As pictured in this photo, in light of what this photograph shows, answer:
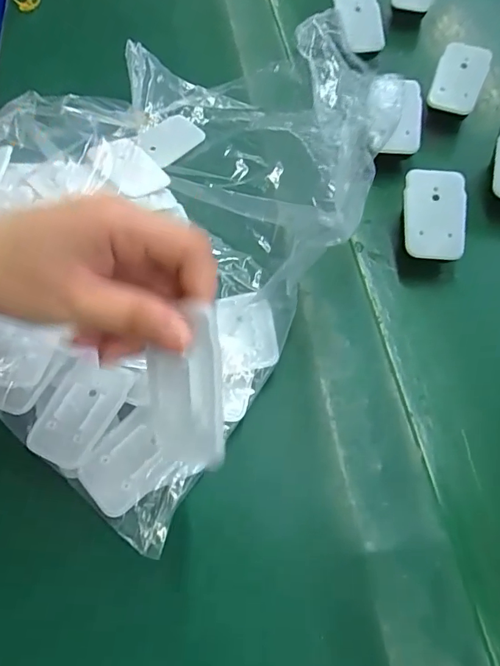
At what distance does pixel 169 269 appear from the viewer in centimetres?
20.6

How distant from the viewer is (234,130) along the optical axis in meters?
0.42

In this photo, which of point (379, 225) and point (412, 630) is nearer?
point (412, 630)

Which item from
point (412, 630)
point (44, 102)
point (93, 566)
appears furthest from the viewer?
point (44, 102)

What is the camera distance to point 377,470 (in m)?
0.29

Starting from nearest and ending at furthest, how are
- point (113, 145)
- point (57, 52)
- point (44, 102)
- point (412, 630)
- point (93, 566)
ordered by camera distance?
point (412, 630), point (93, 566), point (44, 102), point (113, 145), point (57, 52)

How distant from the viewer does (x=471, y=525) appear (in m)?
0.29

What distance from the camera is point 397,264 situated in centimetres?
36.4

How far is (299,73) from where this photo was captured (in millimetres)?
404

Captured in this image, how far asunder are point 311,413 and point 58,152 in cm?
28.8

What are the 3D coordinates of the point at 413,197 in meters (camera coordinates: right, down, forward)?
(0.117, -0.098, 0.349)

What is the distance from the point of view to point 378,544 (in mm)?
268

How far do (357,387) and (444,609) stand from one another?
12.9 cm

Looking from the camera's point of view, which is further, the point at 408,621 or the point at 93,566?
the point at 93,566

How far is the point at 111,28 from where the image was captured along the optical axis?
874mm

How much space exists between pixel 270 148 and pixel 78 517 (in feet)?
1.02

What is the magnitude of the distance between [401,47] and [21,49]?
2.787 feet

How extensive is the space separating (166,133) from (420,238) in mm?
240

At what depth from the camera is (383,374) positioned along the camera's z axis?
0.32 m

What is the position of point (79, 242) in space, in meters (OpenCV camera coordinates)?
(-0.069, -0.037, 0.196)

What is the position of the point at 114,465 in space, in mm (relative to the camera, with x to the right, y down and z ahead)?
(-80, 78, 286)

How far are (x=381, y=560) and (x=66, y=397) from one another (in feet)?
0.68
